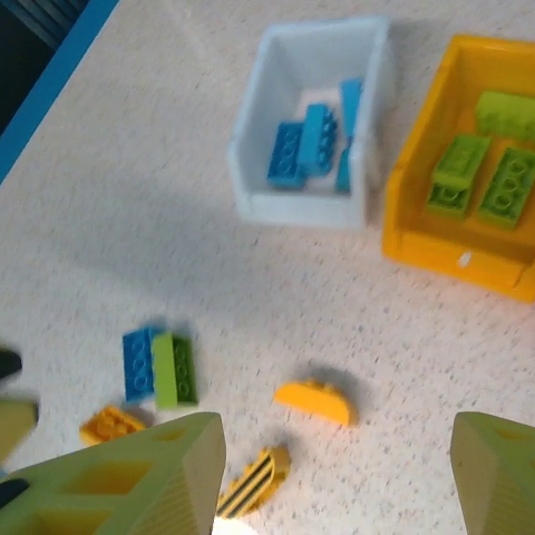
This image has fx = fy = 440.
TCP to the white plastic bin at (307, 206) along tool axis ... 290 mm
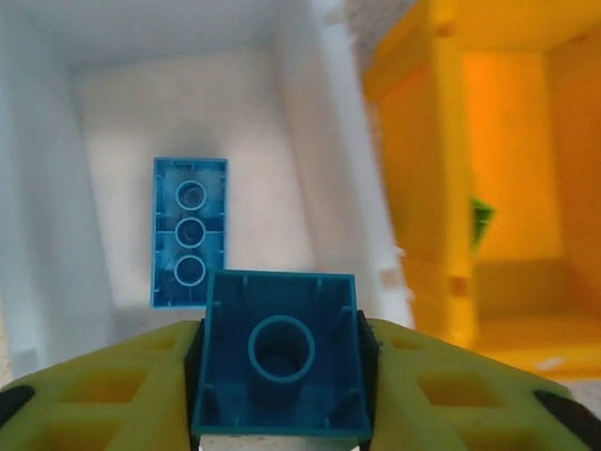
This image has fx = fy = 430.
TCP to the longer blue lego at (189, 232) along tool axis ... 85 mm
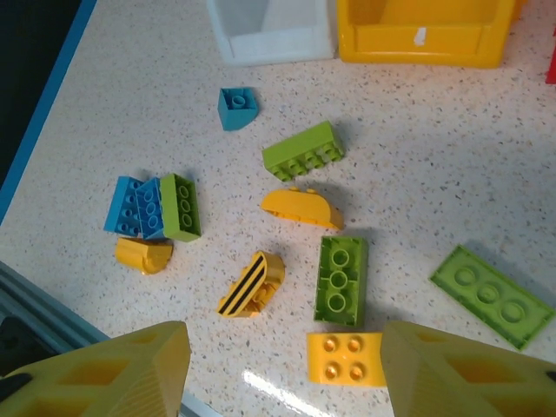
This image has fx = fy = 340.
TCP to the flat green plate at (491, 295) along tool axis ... 99 mm
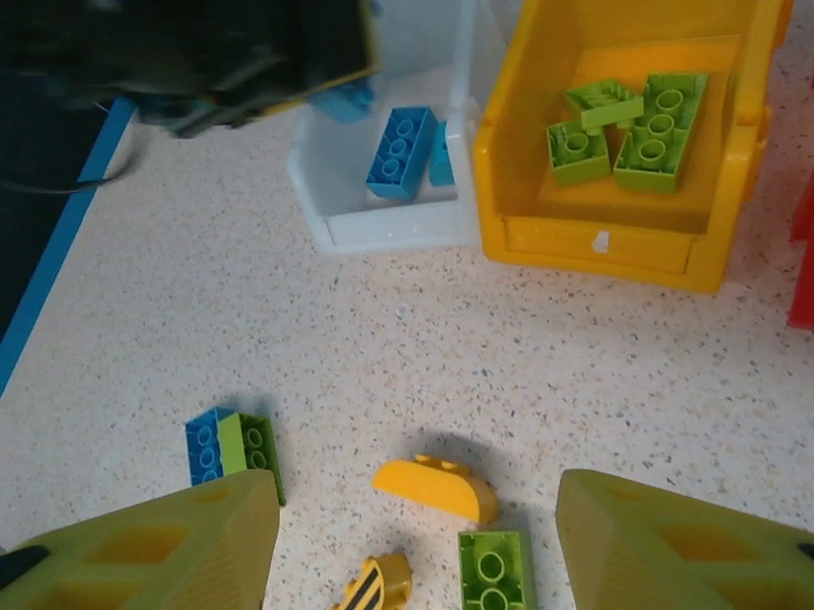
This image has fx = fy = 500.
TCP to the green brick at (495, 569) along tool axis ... 92 mm
